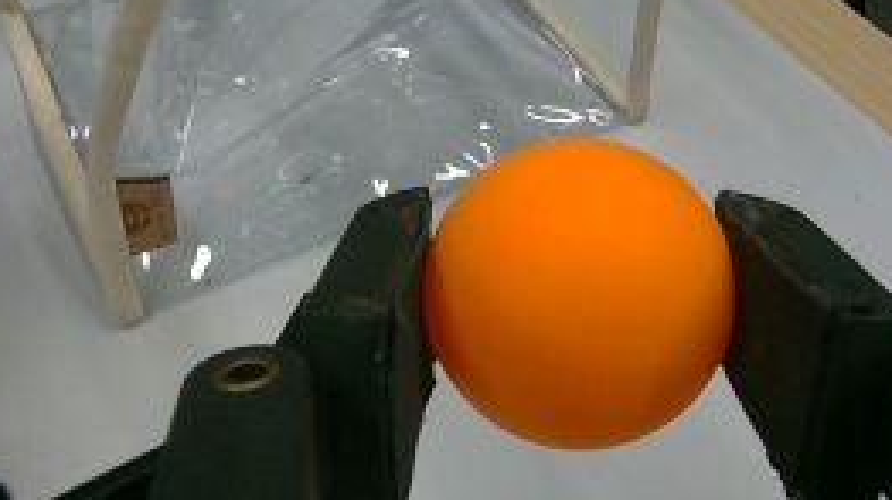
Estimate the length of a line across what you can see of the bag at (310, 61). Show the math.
True size: about 30.0 cm
Edges: (15, 61), (651, 61)
Apparent size = 651 - 15 = 636 px
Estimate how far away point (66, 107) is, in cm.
33.7
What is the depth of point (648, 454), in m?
0.264
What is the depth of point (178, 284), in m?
0.288
